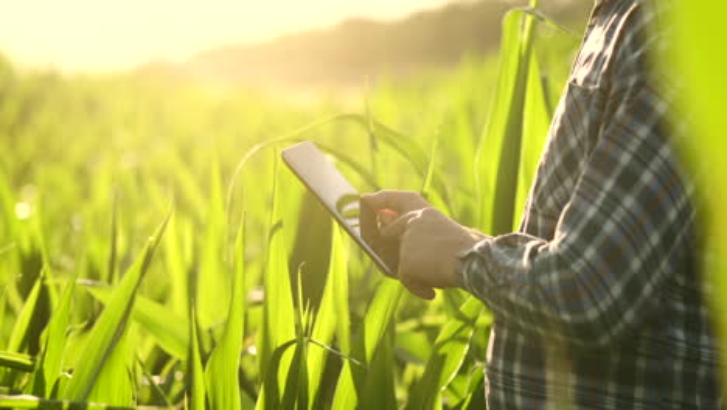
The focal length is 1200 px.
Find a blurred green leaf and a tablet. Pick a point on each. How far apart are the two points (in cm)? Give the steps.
Blurred green leaf: at (111, 325), depth ≈ 172.8 cm
Tablet: at (342, 204), depth ≈ 168.4 cm
Difference in the image plane ≈ 37.8 cm
Depth difference = 172.8 - 168.4 = 4.4 cm
Straight-line distance = √(difference in the image plane² + depth difference²) = √(37.8² + 4.4²) = 38.1 cm
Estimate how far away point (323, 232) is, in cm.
209.5
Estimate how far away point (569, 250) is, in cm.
134.8
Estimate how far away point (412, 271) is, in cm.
151.1
